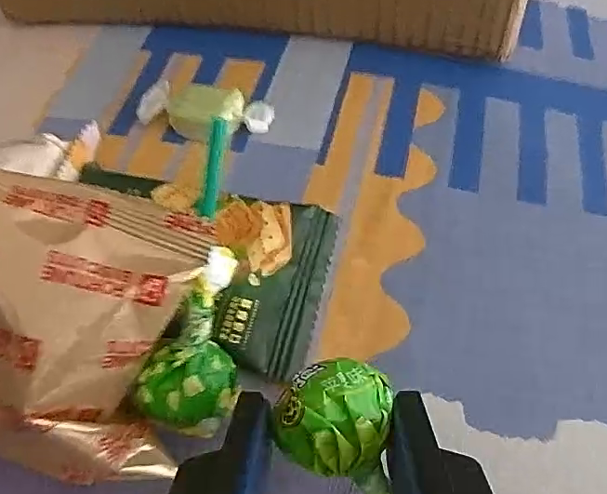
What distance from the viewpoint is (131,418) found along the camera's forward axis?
127 millimetres

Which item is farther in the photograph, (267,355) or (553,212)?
(553,212)

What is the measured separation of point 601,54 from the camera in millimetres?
204

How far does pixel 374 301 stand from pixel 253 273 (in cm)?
3.4

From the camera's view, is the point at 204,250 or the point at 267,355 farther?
the point at 267,355

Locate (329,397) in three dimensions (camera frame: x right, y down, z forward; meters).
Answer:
(0.005, 0.027, 0.102)

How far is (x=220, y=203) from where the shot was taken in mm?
165

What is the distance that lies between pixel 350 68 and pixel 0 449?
171 mm

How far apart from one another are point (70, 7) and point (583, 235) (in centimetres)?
22.2

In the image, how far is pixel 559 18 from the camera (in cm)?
21.7

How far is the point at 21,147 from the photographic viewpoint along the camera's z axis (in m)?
0.16

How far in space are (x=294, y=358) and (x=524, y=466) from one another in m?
0.07

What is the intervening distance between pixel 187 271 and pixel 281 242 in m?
0.05

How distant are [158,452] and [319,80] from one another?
139 mm

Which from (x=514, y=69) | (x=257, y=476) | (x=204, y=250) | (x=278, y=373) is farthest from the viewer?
(x=514, y=69)

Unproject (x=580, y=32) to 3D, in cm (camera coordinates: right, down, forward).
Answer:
(11.7, -9.2, 21.2)

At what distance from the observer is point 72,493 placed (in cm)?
13.5

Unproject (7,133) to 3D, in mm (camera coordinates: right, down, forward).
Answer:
(-118, -45, 203)

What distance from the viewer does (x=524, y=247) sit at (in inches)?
6.41

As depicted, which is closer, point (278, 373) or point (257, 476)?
point (257, 476)

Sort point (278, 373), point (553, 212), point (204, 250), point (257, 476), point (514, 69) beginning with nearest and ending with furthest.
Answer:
point (257, 476) < point (204, 250) < point (278, 373) < point (553, 212) < point (514, 69)

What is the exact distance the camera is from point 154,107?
0.640ft

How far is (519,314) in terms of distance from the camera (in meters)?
0.15
